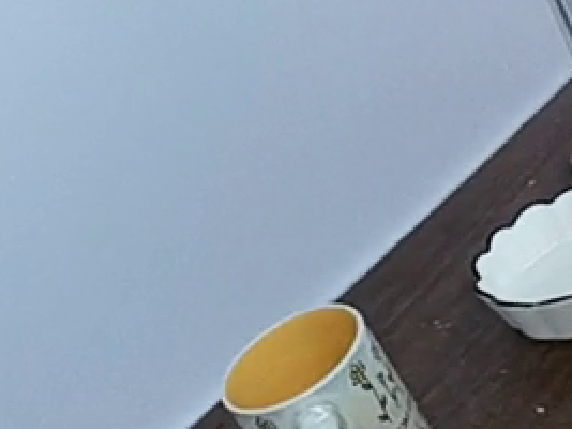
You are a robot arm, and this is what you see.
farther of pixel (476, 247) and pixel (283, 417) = pixel (476, 247)
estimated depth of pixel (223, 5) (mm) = 656
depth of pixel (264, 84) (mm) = 678
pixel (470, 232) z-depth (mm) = 651
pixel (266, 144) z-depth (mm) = 680
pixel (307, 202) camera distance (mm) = 700
